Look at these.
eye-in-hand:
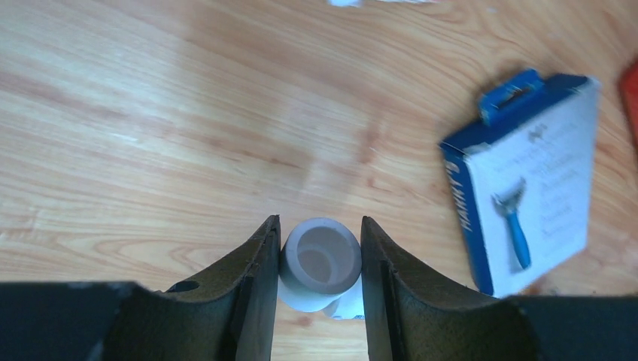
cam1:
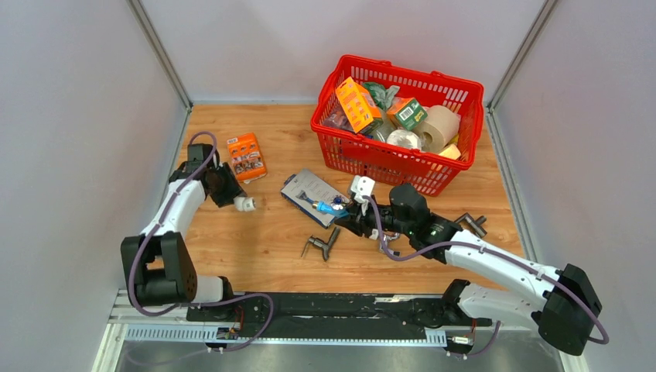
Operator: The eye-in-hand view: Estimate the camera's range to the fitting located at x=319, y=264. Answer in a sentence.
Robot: The depth of the fitting located at x=319, y=264 is 13.3 cm.
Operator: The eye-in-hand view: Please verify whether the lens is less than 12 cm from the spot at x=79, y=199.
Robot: No
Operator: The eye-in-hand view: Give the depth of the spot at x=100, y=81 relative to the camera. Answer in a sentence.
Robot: The spot at x=100, y=81 lies at roughly 15.9 cm from the camera.
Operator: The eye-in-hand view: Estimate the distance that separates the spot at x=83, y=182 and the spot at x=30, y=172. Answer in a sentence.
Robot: Going straight from the spot at x=83, y=182 to the spot at x=30, y=172 covers 2.3 cm.
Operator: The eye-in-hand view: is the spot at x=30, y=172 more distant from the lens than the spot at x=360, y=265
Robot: Yes
